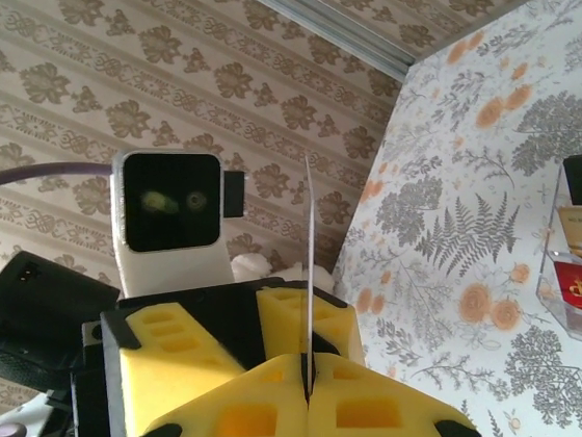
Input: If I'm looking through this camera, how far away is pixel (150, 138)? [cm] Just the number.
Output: 70.9
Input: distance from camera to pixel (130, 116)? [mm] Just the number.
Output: 700
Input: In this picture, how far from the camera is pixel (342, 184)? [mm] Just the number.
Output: 808
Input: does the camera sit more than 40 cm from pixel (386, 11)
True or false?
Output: True
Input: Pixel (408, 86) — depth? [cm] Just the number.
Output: 73.1
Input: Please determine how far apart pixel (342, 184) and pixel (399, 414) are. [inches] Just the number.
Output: 29.6
